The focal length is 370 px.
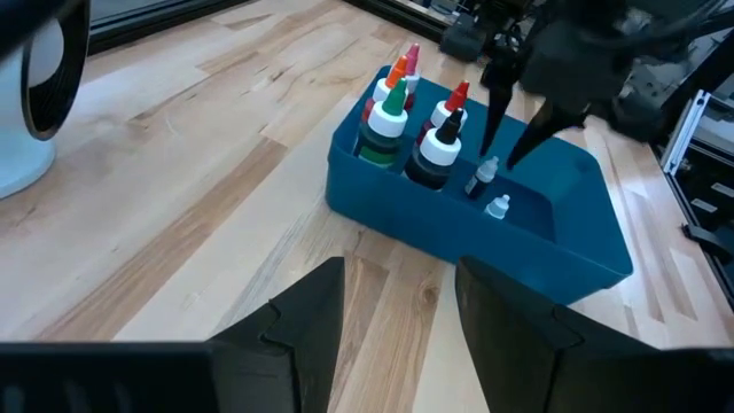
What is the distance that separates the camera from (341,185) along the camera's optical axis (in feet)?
0.983

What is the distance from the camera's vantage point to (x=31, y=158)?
259 millimetres

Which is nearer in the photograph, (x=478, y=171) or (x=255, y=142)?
(x=255, y=142)

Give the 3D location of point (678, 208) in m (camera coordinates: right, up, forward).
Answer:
(0.452, 0.003, 0.537)

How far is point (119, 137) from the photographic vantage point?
31.0 centimetres

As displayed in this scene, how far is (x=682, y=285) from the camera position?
1.338ft

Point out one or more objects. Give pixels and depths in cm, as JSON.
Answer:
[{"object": "blue bin", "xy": [459, 234], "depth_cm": 29.5}]

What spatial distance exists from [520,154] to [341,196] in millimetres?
177

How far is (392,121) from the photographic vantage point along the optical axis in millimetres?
268

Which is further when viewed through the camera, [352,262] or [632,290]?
[632,290]

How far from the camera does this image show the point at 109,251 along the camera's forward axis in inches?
9.51

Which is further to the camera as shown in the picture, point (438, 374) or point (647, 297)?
point (647, 297)

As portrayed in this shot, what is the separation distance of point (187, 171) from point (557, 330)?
0.310m

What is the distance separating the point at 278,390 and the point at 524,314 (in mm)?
45

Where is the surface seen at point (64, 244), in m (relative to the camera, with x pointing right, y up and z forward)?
(-0.196, -0.022, 0.236)

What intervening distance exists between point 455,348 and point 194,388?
26.1 cm

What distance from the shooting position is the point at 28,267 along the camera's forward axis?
22.0 centimetres

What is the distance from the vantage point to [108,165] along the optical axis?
0.287 m
